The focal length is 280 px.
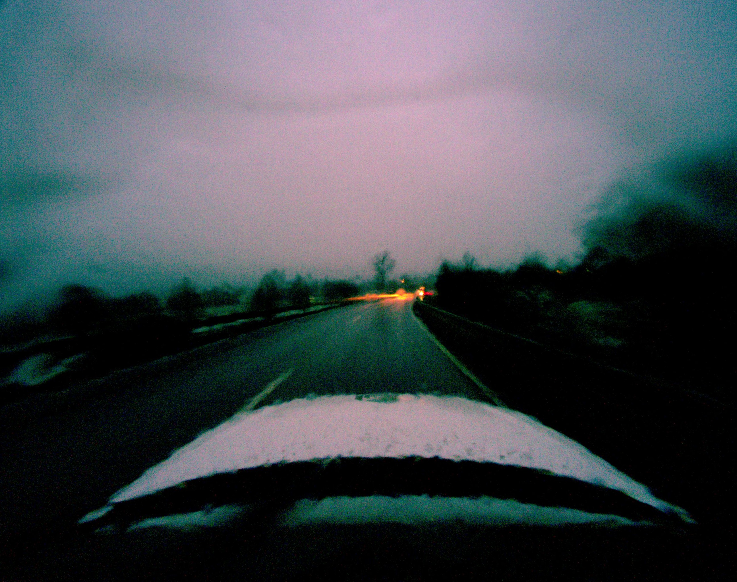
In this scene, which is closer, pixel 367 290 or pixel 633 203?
pixel 633 203

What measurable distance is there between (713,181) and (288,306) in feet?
53.0

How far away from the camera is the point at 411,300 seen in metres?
20.5

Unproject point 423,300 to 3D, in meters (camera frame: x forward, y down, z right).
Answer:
(20.46, 0.81, 3.67)

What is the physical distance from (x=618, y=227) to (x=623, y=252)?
63.8 inches

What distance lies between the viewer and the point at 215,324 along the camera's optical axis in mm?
9295

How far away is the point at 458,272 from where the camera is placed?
28885mm

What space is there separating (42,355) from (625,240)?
12885 mm

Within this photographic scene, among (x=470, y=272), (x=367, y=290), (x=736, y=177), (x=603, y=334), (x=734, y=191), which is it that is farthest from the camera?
(x=367, y=290)

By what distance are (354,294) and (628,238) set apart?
56.1 m

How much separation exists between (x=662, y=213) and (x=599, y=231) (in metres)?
1.23

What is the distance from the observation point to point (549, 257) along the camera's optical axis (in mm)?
22104

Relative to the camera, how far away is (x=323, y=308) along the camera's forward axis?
24.4m

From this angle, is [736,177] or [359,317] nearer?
[736,177]

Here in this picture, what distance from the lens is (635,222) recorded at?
6.58 m

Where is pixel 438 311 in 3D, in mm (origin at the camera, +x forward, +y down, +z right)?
(12527, 966, 2928)

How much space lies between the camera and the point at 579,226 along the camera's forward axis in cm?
871

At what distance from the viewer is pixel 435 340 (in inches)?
336

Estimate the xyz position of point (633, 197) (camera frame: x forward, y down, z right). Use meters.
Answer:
(7.36, -2.43, 6.94)

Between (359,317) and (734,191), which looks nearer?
(734,191)

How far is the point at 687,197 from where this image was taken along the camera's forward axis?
680cm

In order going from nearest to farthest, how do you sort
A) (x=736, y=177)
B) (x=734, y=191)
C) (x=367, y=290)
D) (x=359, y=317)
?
(x=734, y=191) → (x=736, y=177) → (x=359, y=317) → (x=367, y=290)

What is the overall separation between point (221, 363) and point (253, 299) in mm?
30342
